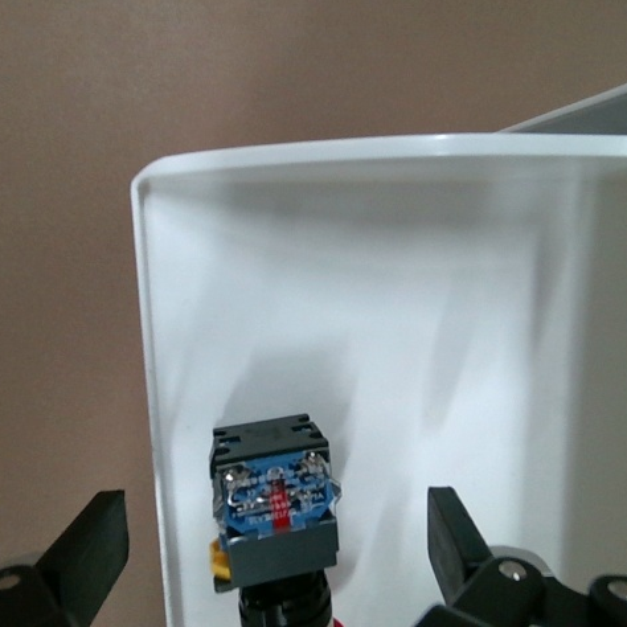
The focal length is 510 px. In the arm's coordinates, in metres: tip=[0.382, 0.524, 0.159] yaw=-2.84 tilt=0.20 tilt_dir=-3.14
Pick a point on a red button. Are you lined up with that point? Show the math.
Red button: at (278, 511)
Spot straight below the gripper: (277, 497)
Gap right in the image ≈ -0.003 m
Gap up in the image ≈ 0.010 m (measured parallel to the ground, though from here the point appears below the landing spot)
Image right, in the arm's axes = (cos(yaw), sin(yaw)) = (cos(-2.84), sin(-2.84)) = (-0.955, -0.297)
Image up, in the arm's axes = (-sin(yaw), cos(yaw)) = (0.297, -0.955)
Move = gap right × image right + gap up × image up = -0.003 × (-0.955, -0.297) + 0.010 × (0.297, -0.955) = (0.006, -0.009) m
Target = tip + move = (0.382, 0.524) + (0.006, -0.009) = (0.388, 0.515) m
Distance to move = √(0.006² + (-0.009)²) = 0.011 m
Lined up (within 0.02 m)? 0.011 < 0.02, so yes
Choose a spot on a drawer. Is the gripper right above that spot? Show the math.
Drawer: at (414, 324)
Spot straight below the gripper: (277, 497)
Gap right in the image ≈ 0.048 m
Gap up in the image ≈ 0.053 m
Image right, in the arm's axes = (cos(yaw), sin(yaw)) = (cos(-2.84), sin(-2.84)) = (-0.955, -0.297)
Image up, in the arm's axes = (-sin(yaw), cos(yaw)) = (0.297, -0.955)
Move = gap right × image right + gap up × image up = 0.048 × (-0.955, -0.297) + 0.053 × (0.297, -0.955) = (-0.030, -0.065) m
Target = tip + move = (0.382, 0.524) + (-0.030, -0.065) = (0.352, 0.459) m
Distance to move = √((-0.030)² + (-0.065)²) = 0.072 m
Lined up (within 0.02 m)? 0.072 ≥ 0.02, so no
